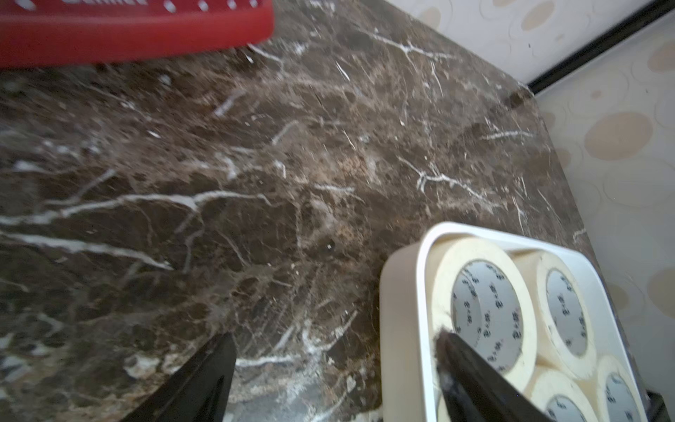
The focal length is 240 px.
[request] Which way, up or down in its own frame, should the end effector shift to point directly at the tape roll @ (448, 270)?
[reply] It's down in the gripper's frame.
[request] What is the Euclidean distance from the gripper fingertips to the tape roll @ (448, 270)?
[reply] 12 cm, roughly.
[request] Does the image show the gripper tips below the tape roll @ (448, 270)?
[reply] Yes.
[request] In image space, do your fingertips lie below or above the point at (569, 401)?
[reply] In the photo, the fingertips are above the point at (569, 401).
